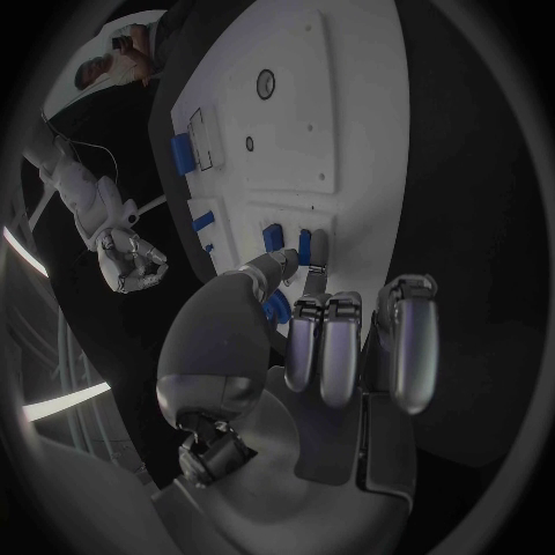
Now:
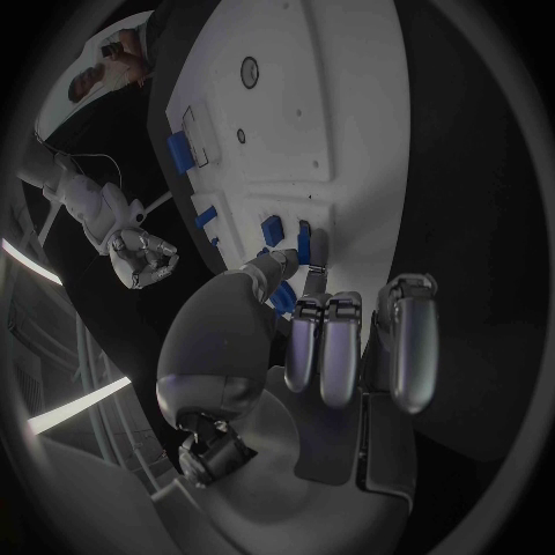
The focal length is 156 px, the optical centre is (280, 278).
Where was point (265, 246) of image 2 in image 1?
[264, 253]
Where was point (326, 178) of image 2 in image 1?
[331, 190]
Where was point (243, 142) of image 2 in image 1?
[251, 150]
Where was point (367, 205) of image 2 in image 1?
[366, 217]
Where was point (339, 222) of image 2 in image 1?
[339, 232]
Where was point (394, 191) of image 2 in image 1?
[392, 205]
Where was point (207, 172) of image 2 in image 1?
[208, 177]
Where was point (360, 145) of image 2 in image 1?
[363, 162]
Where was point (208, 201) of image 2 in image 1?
[206, 206]
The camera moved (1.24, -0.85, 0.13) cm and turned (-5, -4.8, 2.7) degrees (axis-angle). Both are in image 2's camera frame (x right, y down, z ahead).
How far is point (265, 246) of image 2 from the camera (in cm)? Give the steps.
Same point in image 1: (264, 253)
Lens distortion: too large to triangulate
Depth ≈ 22.7 cm
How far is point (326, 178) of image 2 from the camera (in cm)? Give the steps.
Same point in image 1: (331, 190)
Lens distortion: too large to triangulate
Depth ≈ 9.9 cm
